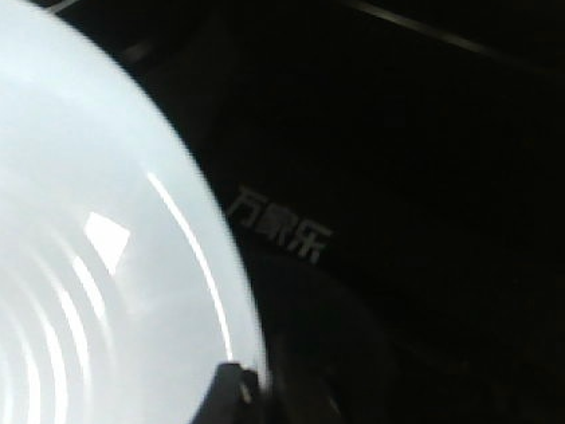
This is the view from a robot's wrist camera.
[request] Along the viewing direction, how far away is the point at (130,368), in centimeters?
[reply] Approx. 13.4 cm
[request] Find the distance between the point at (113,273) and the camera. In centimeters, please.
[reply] Approx. 13.6 cm
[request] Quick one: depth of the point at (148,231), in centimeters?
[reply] Approx. 13.2 cm
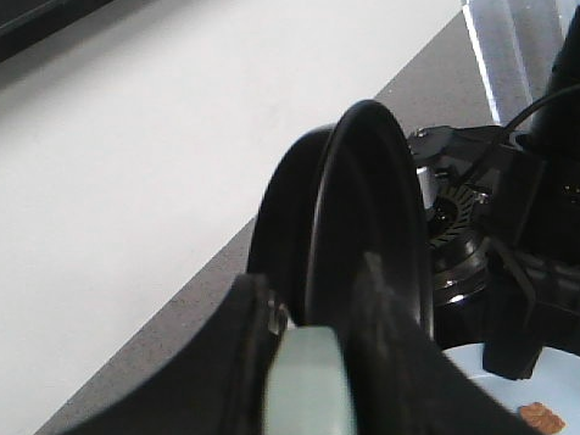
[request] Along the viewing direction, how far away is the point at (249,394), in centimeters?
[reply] Approx. 8.6 cm
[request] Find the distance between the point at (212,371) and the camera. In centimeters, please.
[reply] Approx. 8.3 cm
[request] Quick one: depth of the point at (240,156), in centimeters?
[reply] Approx. 72.7 cm
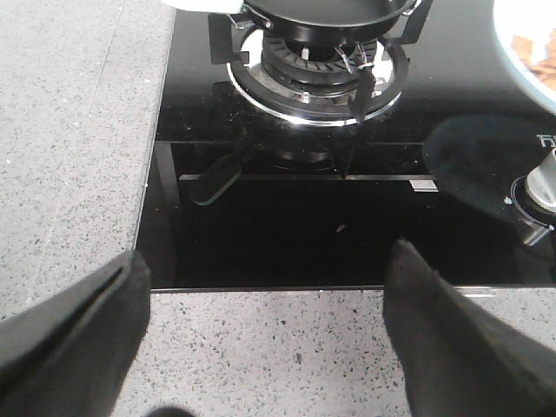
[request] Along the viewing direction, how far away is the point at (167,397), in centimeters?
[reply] Approx. 24.2 cm
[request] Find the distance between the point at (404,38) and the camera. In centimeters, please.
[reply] Approx. 44.2 cm
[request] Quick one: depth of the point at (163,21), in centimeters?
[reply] Approx. 47.1 cm
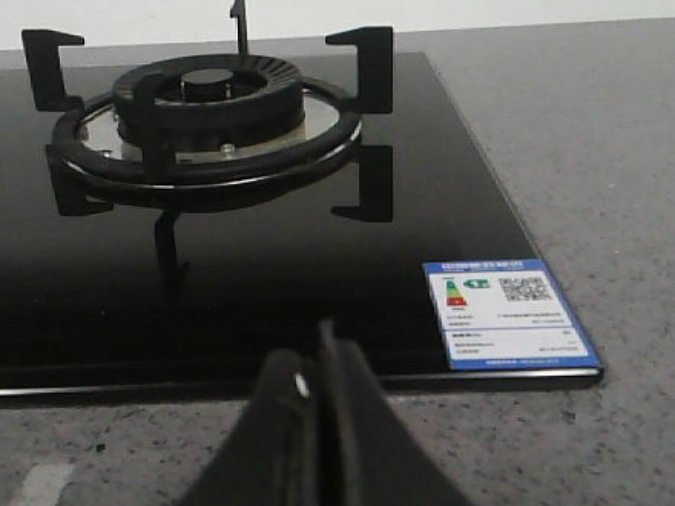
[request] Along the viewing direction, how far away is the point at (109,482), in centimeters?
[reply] Approx. 21.4 cm
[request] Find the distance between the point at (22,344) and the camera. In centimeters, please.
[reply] Approx. 26.3 cm
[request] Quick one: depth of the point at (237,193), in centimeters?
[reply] Approx. 36.4 cm
